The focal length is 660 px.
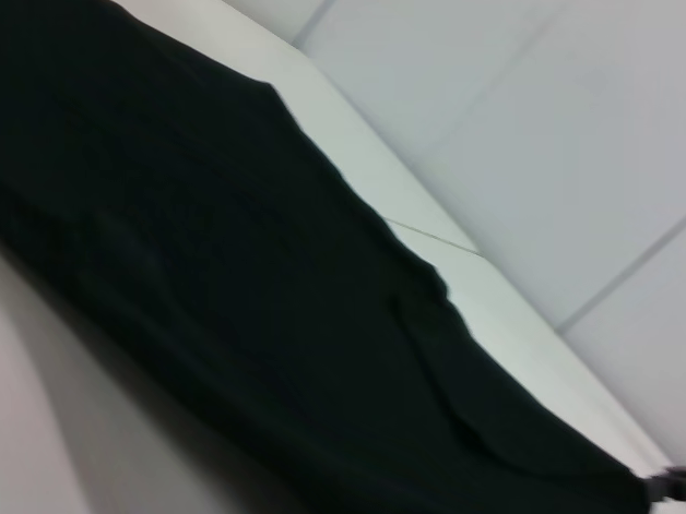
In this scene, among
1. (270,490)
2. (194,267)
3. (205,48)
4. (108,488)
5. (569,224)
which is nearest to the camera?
(108,488)

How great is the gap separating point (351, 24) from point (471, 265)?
58.9 centimetres

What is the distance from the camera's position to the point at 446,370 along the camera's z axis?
0.538 m

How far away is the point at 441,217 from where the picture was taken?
3.405 ft

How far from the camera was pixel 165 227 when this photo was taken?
415mm

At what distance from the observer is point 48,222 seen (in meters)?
0.329

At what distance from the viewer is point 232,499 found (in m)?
0.285

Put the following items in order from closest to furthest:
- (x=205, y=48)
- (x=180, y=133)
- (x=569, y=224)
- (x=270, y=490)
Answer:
1. (x=270, y=490)
2. (x=180, y=133)
3. (x=205, y=48)
4. (x=569, y=224)

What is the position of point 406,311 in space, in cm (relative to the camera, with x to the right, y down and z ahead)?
(5.5, 4.7, 57.6)

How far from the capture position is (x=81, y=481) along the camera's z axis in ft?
0.790

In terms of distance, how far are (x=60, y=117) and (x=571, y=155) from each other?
2.628ft

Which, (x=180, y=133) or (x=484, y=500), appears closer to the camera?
(x=484, y=500)

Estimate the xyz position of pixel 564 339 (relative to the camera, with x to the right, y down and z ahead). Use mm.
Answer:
(326, 123, 989)

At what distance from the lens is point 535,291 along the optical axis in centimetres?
102.7

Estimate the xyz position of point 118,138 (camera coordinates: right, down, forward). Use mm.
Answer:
(-155, -82, 461)

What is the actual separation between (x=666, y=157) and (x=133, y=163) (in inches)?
30.79

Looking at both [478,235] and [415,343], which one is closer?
[415,343]

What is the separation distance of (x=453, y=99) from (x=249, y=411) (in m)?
0.927

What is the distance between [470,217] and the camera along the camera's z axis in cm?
110.5

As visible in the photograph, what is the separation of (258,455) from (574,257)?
79.7 centimetres

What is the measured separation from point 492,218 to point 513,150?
0.378 feet

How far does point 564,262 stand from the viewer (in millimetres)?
1011
